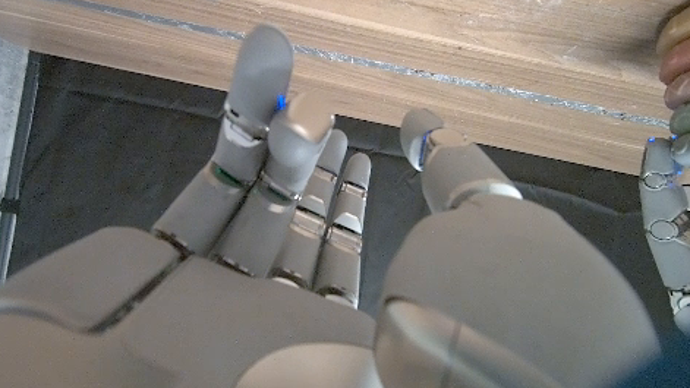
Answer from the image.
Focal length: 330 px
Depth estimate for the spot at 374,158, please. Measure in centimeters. It's roughly 62.7 cm from the lens.
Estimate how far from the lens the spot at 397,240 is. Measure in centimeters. 64.2 cm, roughly.
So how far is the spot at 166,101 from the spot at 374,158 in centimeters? Estimated: 39.5 cm.
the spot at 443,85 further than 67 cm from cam no
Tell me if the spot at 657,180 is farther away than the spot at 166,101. no
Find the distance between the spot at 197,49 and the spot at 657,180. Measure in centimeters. Approximately 46.2 cm.
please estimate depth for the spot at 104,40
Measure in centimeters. About 42.3 cm from the camera.
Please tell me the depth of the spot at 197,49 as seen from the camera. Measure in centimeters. 40.5 cm, roughly.
